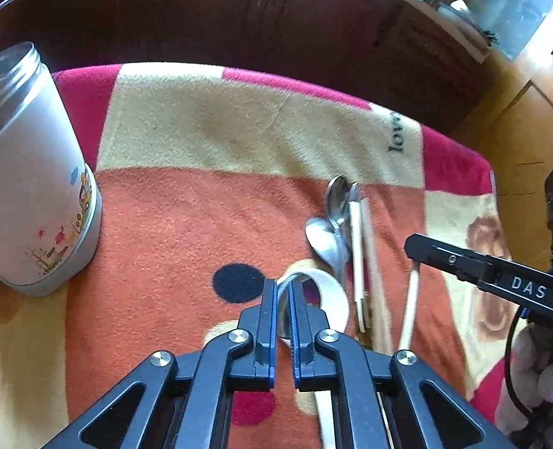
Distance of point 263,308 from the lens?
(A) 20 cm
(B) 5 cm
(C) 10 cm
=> C
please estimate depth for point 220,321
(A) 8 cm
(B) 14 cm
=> B
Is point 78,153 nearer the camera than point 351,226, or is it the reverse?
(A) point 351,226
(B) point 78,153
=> B
